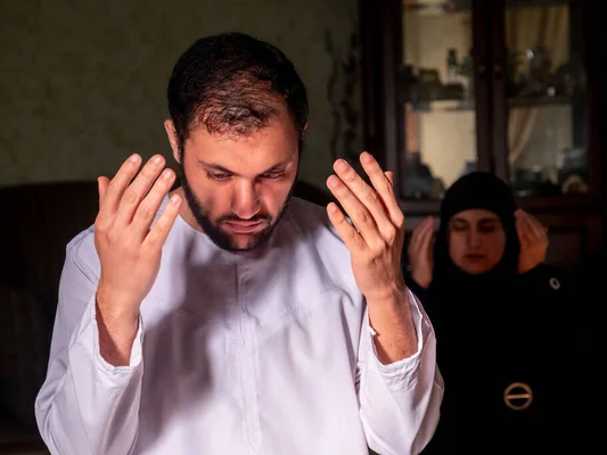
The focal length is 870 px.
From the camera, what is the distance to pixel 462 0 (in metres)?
3.17

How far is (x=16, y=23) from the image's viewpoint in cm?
325

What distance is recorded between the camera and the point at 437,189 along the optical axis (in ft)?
10.5

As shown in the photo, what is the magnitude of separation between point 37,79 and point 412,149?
1436 mm

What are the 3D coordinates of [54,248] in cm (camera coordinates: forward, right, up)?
(297, -85, -7)

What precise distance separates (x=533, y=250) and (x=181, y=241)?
50.8 inches

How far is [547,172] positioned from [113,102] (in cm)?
165

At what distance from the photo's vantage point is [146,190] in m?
1.01

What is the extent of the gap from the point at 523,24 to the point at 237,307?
2.26 metres

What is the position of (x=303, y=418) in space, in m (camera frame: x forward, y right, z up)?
(1.23, 0.00, -0.27)

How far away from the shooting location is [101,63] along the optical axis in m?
3.31

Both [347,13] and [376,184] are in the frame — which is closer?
[376,184]

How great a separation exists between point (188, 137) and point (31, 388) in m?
1.55

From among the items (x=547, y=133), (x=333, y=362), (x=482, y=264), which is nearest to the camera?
(x=333, y=362)

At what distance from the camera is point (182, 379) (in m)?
1.22

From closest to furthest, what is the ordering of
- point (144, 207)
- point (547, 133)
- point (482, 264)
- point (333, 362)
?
point (144, 207) < point (333, 362) < point (482, 264) < point (547, 133)

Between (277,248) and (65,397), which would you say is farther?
(277,248)

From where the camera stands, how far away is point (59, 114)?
10.8ft

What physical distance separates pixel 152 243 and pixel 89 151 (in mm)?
2398

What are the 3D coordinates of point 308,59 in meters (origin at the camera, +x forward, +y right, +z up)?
(3.44, 0.02, 0.66)

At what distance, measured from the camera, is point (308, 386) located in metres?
1.25

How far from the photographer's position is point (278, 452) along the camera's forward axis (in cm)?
121

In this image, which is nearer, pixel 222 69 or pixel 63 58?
pixel 222 69
